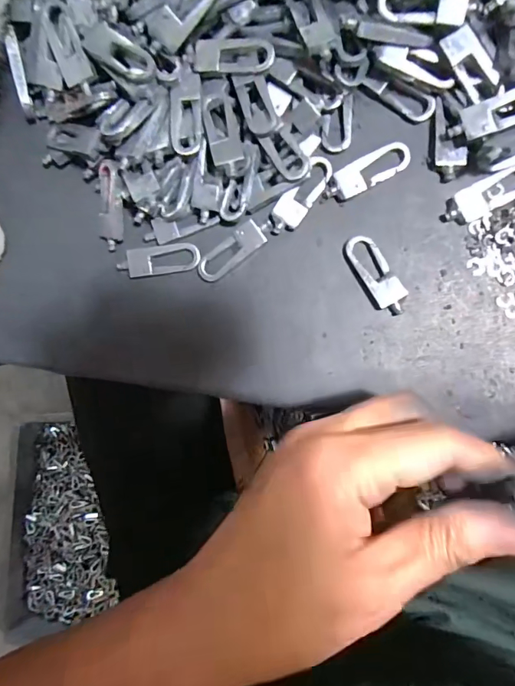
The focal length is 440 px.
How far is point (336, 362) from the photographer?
229mm

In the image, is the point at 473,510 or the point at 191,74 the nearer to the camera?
the point at 473,510

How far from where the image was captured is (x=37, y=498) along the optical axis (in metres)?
0.902

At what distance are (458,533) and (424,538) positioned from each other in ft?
0.036

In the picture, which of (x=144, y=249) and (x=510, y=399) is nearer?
(x=510, y=399)

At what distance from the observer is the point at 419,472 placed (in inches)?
5.97

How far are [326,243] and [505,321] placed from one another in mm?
95

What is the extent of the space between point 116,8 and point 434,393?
240 mm

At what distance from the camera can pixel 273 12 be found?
0.217 m

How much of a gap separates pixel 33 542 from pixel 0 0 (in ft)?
3.102

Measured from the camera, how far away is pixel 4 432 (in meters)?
1.043

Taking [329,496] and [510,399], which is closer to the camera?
[329,496]

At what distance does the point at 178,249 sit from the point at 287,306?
0.065 m

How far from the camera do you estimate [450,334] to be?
0.218 m

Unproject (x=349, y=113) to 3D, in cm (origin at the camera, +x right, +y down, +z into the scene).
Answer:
(4.6, -11.5, 22.1)

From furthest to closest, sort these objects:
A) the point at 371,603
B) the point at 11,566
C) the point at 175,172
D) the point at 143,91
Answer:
the point at 11,566 → the point at 175,172 → the point at 143,91 → the point at 371,603

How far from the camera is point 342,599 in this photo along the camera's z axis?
0.468 ft

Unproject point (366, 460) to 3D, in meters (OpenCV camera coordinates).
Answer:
(0.037, 0.040, 0.150)

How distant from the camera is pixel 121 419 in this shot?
1.250ft

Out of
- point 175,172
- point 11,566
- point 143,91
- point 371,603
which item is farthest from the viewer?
point 11,566

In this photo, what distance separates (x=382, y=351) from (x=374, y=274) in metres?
0.039

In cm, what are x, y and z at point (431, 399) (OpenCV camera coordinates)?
(8.7, 2.8, 22.0)

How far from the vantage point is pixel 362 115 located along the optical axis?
0.223 m
